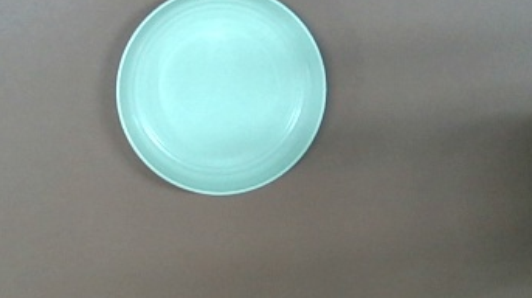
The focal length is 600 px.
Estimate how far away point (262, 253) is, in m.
0.57
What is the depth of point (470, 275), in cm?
56.8
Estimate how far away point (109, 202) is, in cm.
55.9
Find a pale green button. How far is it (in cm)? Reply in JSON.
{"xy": [221, 79], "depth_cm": 54.2}
